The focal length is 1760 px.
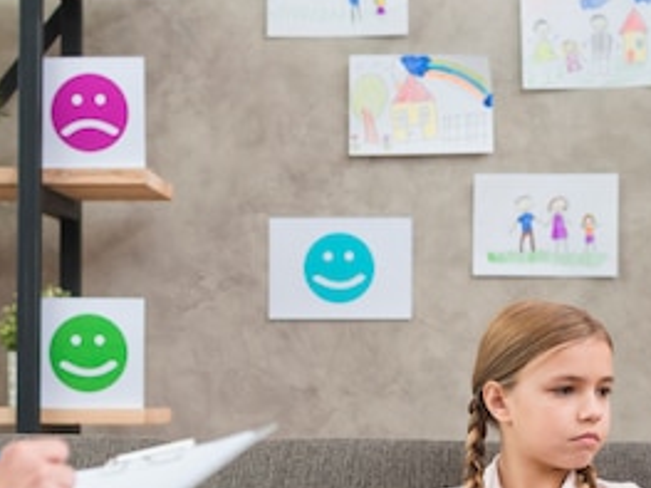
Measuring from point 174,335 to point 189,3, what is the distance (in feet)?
2.35

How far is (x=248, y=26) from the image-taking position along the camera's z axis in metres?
3.81

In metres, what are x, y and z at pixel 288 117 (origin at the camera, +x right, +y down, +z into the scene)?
(-0.08, -0.27, 3.78)

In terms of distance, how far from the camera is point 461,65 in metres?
3.74

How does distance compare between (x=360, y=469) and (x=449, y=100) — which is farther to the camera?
(x=449, y=100)

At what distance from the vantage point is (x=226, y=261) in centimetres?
378

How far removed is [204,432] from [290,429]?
0.62 feet

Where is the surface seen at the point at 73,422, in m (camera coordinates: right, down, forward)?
(-0.50, 0.35, 3.44)

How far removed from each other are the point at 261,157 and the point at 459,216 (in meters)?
0.44

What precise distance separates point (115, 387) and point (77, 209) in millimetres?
497

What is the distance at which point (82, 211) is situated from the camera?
3805mm

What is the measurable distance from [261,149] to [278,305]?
34cm

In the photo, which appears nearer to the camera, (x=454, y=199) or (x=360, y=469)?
(x=360, y=469)

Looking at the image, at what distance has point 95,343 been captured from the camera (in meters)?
3.40

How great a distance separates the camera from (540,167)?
372 cm

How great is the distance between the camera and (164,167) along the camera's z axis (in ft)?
12.4

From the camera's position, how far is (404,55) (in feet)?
12.3

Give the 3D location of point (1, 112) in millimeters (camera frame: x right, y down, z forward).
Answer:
(-704, -284, 3817)

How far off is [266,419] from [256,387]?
7 cm

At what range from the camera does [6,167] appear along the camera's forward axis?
3583 millimetres
